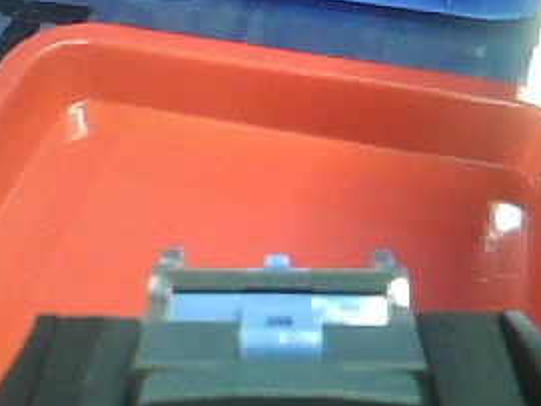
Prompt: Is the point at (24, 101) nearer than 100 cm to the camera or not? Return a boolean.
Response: True

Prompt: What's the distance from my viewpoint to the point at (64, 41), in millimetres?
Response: The depth is 436 mm.

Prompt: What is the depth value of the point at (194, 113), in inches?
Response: It's about 17.4 in away.

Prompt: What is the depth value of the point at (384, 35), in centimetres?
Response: Around 48.2 cm.

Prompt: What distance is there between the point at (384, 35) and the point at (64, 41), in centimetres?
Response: Around 15.5 cm.

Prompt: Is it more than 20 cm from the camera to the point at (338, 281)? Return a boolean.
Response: False

